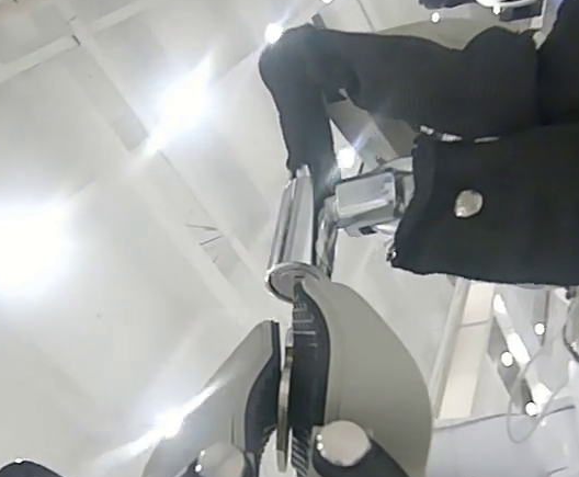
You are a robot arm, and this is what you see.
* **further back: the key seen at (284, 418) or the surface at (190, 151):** surface at (190, 151)
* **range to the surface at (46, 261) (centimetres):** 349
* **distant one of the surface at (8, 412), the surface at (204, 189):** surface at (204, 189)
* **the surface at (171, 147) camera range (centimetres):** 423
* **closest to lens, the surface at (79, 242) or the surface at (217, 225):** surface at (79, 242)
